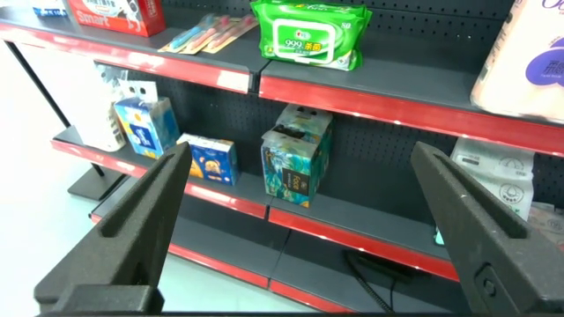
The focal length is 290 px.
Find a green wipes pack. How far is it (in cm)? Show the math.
Pixel: (312, 31)
Opposite edges: (261, 29), (359, 38)
Size in pixels = sqrt((359 - 261)^2 + (38 - 29)^2) = 98 px
Real size: about 17.6 cm
Distance from the camera = focal length * real size / size in pixels = 290 * 17.6 / 98 = 52.1 cm
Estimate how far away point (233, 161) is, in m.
0.807
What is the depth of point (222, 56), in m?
0.572
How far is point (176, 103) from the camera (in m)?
0.999
